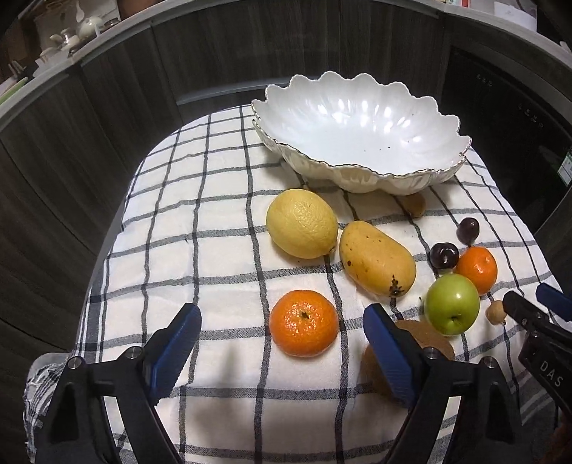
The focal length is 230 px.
Guess how far the point at x=238, y=323 is from the lens.

6.8 inches

Quick one: the point at x=161, y=193 nearer the lens than the point at x=325, y=46? Reply YES or NO.

YES

The point at x=122, y=384 — depth?

1.7 inches

